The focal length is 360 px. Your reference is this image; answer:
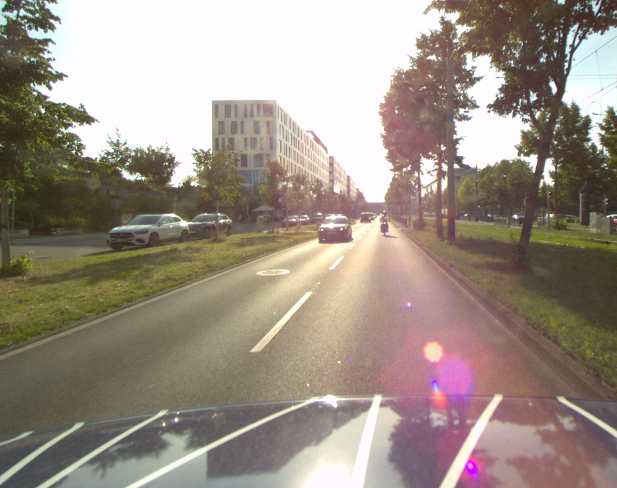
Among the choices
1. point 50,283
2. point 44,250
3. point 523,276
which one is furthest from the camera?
point 44,250

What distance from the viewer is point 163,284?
9.12 m

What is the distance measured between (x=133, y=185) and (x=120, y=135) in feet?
21.1

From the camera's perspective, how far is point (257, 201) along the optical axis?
255 ft

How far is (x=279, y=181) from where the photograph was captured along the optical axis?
95.8 feet

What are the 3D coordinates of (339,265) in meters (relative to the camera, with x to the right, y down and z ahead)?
(1.11, 0.69, 11.61)

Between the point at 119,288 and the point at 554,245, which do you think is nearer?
the point at 119,288

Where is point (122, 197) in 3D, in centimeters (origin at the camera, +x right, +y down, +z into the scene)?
(-1738, -466, 3876)

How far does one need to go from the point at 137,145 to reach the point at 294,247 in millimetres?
51875

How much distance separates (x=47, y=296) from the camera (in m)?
8.51

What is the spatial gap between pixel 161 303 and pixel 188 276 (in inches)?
99.7

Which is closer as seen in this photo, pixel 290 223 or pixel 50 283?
pixel 50 283

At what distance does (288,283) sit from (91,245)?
16782mm

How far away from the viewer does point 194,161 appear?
65.1 ft

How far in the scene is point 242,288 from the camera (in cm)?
888

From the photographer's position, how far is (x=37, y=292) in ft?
29.6

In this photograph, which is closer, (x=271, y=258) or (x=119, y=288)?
(x=119, y=288)

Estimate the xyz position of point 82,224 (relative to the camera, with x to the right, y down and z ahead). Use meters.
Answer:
(-16.01, -1.57, 29.98)

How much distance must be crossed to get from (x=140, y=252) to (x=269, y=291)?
9.98 m

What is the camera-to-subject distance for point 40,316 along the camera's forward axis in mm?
7055

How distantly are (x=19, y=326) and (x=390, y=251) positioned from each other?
38.7 ft

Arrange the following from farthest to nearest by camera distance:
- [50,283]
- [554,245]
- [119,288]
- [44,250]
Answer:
[44,250], [554,245], [50,283], [119,288]

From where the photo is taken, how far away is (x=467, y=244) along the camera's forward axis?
15327 millimetres
